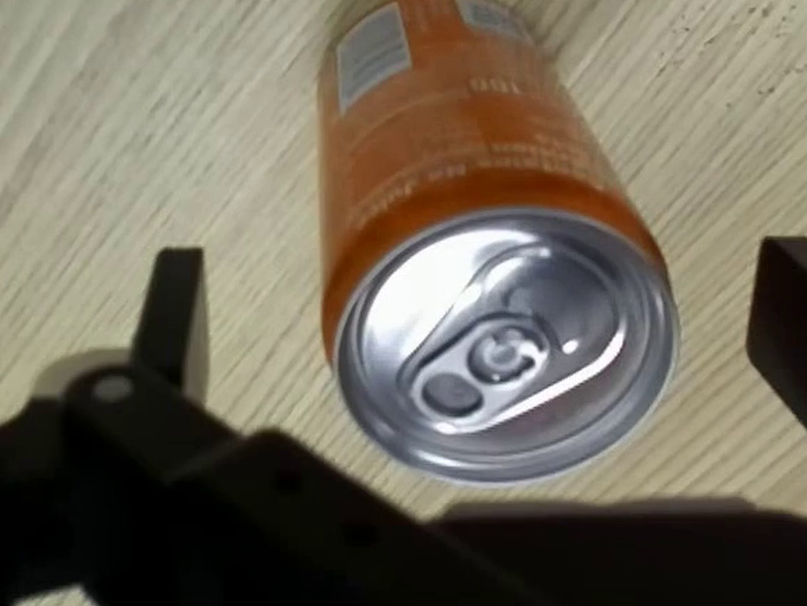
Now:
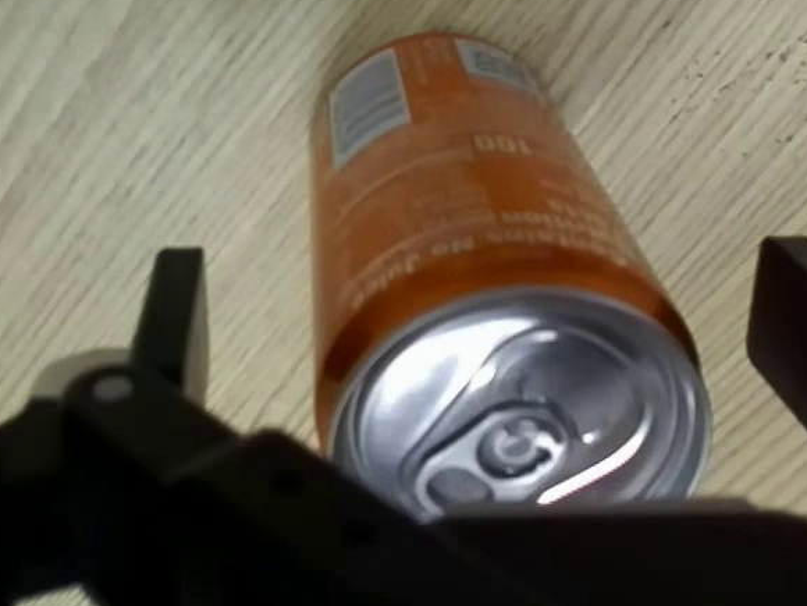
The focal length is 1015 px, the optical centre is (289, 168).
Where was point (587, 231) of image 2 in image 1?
[570, 161]
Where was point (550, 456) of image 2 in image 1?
[533, 363]
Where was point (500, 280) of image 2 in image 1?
[490, 201]
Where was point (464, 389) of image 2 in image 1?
[456, 301]
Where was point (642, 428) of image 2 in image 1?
[617, 338]
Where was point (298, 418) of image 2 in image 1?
[307, 356]
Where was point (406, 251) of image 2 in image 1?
[406, 177]
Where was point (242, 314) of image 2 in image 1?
[255, 256]
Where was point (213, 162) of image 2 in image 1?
[228, 111]
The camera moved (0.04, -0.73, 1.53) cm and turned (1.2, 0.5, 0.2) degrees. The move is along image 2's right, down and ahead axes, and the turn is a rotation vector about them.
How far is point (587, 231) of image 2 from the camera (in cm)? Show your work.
Same point in image 1: (570, 161)
Lens distortion: small
With the camera's turn undone = (570, 161) rotated by (-1.2, -0.5, -0.2) degrees = (561, 181)
Disparity in y = 181 - 231 = -50 px
Pixels from centre = 181 - 168 = 13 px
Depth = (focal length * move down - pixels from centre * move ahead) / disparity = (1015 * (-0.73) - 13 * 1.53) / (-50) = (-740.95 - 19.89) / (-50) = -760.84 / (-50) = 15.2 cm
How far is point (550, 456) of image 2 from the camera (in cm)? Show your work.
Same point in image 1: (533, 363)
Lens distortion: small
With the camera's turn undone = (533, 363) rotated by (-1.2, -0.5, -0.2) degrees = (525, 384)
Disparity in y = 384 - 456 = -72 px
Pixels from centre = 384 - 168 = 216 px
Depth = (focal length * move down - pixels from centre * move ahead) / disparity = (1015 * (-0.73) - 216 * 1.53) / (-72) = (-740.95 - 330.48) / (-72) = -1071.43 / (-72) = 14.9 cm
